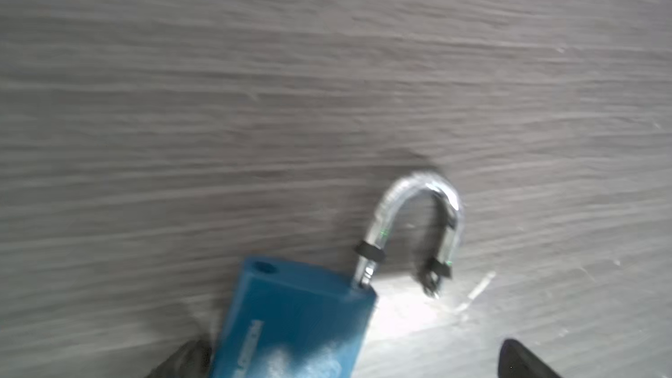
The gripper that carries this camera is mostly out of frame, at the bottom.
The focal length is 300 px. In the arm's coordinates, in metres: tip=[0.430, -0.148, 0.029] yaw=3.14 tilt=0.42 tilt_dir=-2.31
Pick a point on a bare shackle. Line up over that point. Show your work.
Bare shackle: pixel (425, 180)
Where the gripper would land: (344, 358)
Error right in the image ≈ 0.034 m
Error up in the image ≈ 0.050 m
Image right, in the arm's axes = (cos(yaw), sin(yaw)) = (cos(3.14), sin(3.14)) = (-1.000, 0.002)
Image up, in the arm's axes = (-sin(yaw), cos(yaw)) = (-0.002, -1.000)
Move = error right × image right + error up × image up = 0.034 × (-1.000, 0.002) + 0.050 × (-0.002, -1.000) = (-0.034, -0.050) m
Target = tip + move = (0.430, -0.148) + (-0.034, -0.050) = (0.396, -0.198) m
Distance to move = √((-0.034)² + (-0.050)²) = 0.060 m
Lined up to begin with (within 0.02 m)? 0.060 ≥ 0.02, so no
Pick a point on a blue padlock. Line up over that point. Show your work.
Blue padlock: pixel (300, 312)
Where the gripper would land: (344, 358)
Error right in the image ≈ -0.014 m
Error up in the image ≈ 0.017 m
Image right, in the arm's axes = (cos(yaw), sin(yaw)) = (cos(3.14), sin(3.14)) = (-1.000, 0.002)
Image up, in the arm's axes = (-sin(yaw), cos(yaw)) = (-0.002, -1.000)
Move = error right × image right + error up × image up = -0.014 × (-1.000, 0.002) + 0.017 × (-0.002, -1.000) = (0.014, -0.017) m
Target = tip + move = (0.430, -0.148) + (0.014, -0.017) = (0.444, -0.165) m
Distance to move = √(0.014² + (-0.017)²) = 0.022 m
Lined up to begin with (within 0.02 m)? 0.022 ≥ 0.02, so no
